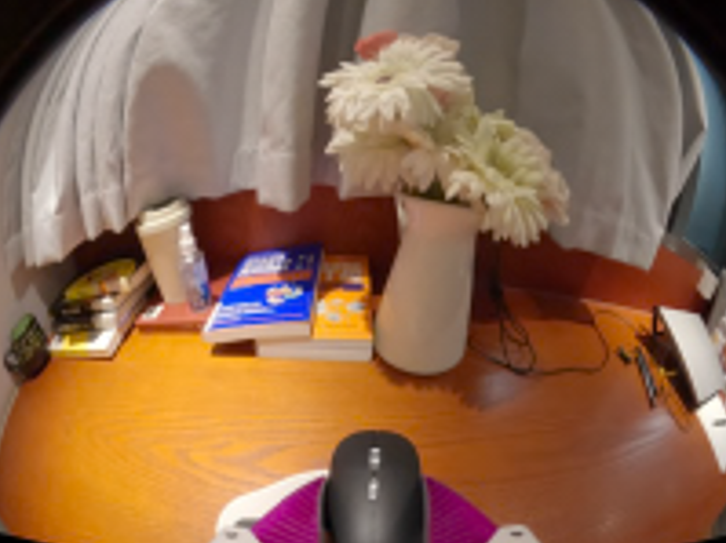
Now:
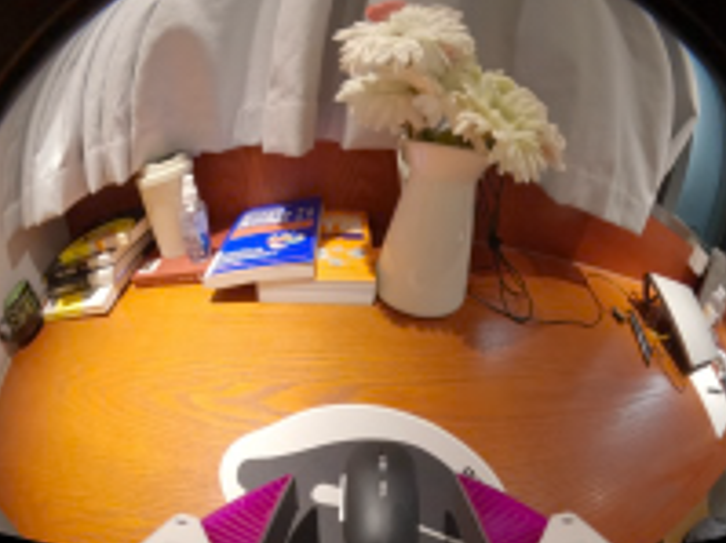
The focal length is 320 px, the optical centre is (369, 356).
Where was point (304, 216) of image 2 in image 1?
[304, 265]
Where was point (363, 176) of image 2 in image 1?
[363, 222]
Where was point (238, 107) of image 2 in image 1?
[235, 150]
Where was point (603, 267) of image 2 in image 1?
[612, 302]
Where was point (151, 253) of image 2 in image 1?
[154, 297]
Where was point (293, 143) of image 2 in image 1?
[286, 199]
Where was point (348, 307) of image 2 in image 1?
[346, 365]
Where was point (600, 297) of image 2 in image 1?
[607, 336]
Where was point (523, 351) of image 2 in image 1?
[523, 407]
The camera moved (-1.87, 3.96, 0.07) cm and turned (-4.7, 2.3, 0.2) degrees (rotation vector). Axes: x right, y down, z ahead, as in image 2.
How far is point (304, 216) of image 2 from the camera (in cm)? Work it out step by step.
In image 1: (304, 265)
Lens distortion: too large to triangulate
Depth by eye: about 45.0 cm
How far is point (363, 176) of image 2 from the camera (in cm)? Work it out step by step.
In image 1: (363, 222)
Lens distortion: too large to triangulate
Depth by eye: about 47.9 cm
